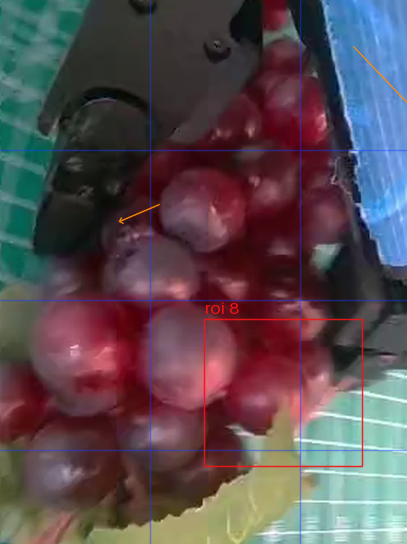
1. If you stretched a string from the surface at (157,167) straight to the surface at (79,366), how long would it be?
1.7 in
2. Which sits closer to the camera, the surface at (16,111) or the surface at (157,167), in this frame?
the surface at (157,167)
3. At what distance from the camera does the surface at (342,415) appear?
7.8 in
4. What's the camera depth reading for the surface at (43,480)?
4.2 in
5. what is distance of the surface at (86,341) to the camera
4.0 in
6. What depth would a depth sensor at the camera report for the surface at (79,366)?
4.0 in
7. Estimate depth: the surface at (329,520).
7.4 in
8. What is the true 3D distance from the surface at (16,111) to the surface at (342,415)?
5.6 in
